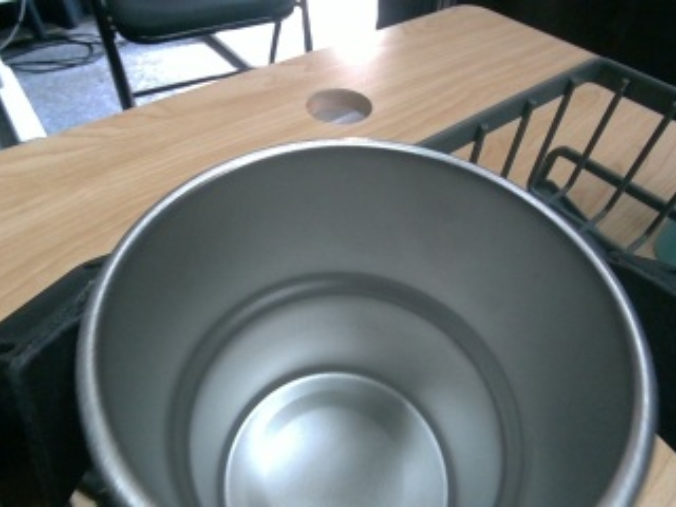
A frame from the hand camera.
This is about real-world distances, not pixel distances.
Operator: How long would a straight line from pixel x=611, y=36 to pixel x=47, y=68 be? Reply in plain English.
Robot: The distance is about 175.1 cm.
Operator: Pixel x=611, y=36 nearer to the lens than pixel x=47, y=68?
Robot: yes
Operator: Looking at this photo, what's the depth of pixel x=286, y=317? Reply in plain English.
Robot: About 9.9 cm from the camera.
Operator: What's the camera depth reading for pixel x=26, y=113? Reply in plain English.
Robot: That's 133.4 cm.
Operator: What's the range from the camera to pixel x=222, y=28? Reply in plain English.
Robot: Approximately 91.8 cm.
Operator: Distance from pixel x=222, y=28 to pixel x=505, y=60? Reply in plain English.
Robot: I get 69.6 cm.
